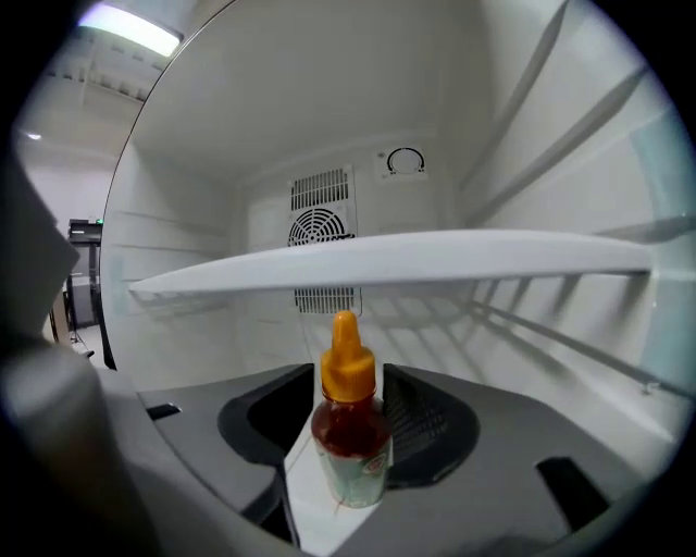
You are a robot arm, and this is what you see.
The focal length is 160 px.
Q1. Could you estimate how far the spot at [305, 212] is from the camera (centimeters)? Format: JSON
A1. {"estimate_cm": 21}

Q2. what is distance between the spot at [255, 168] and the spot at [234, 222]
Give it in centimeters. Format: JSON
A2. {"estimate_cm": 10}

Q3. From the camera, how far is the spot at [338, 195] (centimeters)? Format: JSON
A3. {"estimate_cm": 20}

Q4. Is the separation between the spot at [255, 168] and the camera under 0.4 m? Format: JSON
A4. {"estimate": true}

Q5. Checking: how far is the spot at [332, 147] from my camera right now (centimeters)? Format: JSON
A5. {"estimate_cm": 19}

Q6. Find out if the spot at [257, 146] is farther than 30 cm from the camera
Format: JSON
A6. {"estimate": false}

